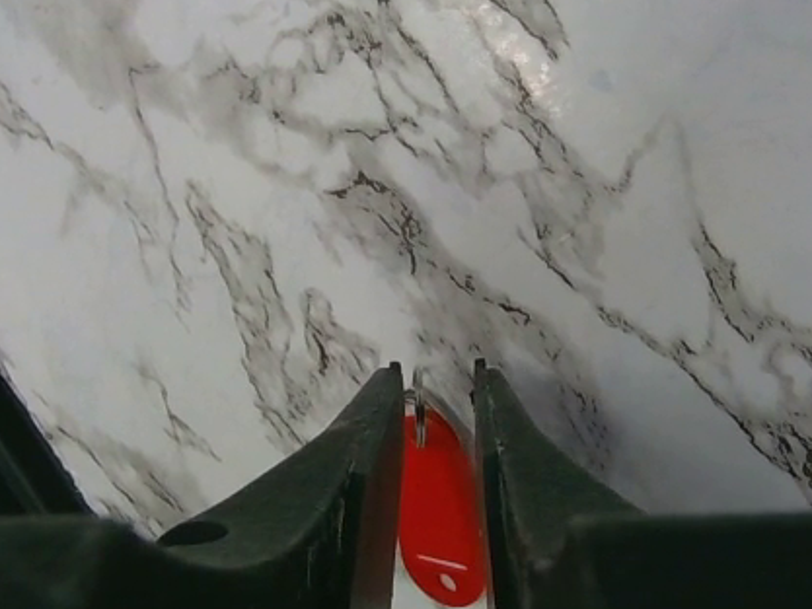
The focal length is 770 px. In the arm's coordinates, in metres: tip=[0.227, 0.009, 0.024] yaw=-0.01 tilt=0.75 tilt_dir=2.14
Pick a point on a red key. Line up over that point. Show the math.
Red key: at (439, 524)
Where the gripper would land: (471, 361)
Offset right in the picture ≈ -0.007 m
Offset up in the picture ≈ -0.038 m
Picture right, in the arm's axes = (cos(yaw), sin(yaw)) = (cos(-0.01), sin(-0.01)) = (1.000, -0.010)
Picture up, in the arm's axes = (-sin(yaw), cos(yaw)) = (0.010, 1.000)
Move = offset right × picture right + offset up × picture up = -0.007 × (1.000, -0.010) + (-0.038) × (0.010, 1.000) = (-0.007, -0.038) m
New position = tip + move = (0.227, 0.009) + (-0.007, -0.038) = (0.220, -0.029) m
Length of the move = √((-0.007)² + (-0.038)²) = 0.039 m
Already lined up (within 0.02 m)? 0.039 ≥ 0.02, so no
